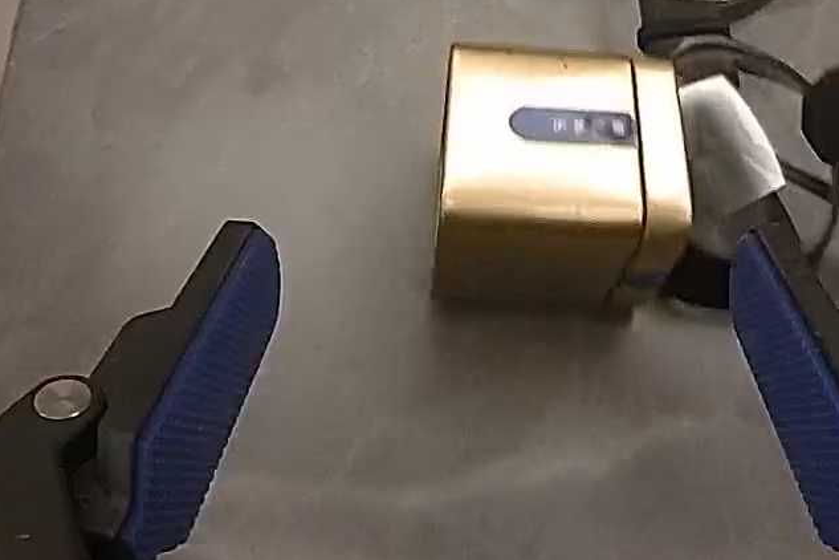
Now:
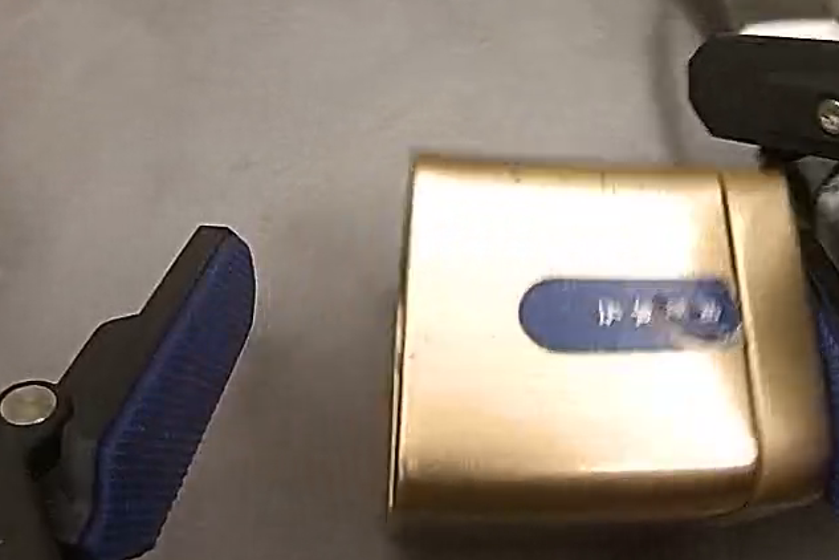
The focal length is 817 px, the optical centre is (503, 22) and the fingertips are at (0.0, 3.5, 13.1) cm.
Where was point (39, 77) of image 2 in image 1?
[160, 29]
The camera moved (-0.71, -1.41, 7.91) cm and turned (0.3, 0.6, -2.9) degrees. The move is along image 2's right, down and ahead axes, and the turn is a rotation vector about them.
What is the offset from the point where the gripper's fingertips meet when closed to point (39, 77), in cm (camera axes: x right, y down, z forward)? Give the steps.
Same point in image 1: (160, 29)
Lens distortion: too large to triangulate
Depth ≈ 15.0 cm
Right of the camera ≈ -9.7 cm
Down from the camera ≈ 1.2 cm
Offset = (right, down, depth) − fingertips = (-9.7, 1.2, 15.0) − (0.0, 3.5, 13.1) = (-9.7, -2.3, 1.9) cm
Would closing now pinch that exact spot? no
